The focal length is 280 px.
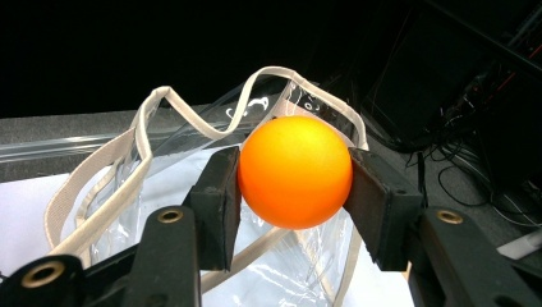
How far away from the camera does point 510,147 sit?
1.317 meters

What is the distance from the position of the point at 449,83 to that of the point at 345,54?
495 mm

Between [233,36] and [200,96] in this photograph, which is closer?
[233,36]

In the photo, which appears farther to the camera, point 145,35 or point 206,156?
point 145,35

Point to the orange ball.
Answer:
[295, 172]

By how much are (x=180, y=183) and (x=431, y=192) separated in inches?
54.42

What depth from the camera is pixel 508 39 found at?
1390mm

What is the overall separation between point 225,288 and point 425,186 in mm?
1382

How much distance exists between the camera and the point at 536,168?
1.160 m

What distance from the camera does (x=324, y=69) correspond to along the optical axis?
1.516 m

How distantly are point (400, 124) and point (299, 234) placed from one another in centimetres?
136.4

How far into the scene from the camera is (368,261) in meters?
0.368

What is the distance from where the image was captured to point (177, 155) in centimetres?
27.8

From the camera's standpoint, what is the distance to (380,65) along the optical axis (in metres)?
1.349

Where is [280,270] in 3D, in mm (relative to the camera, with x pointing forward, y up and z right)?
(337, -143, 12)

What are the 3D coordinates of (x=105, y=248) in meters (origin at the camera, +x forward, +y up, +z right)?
(0.308, -0.107, -0.184)

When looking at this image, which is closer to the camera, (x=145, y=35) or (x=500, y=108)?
(x=145, y=35)

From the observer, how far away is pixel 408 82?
1.388 meters
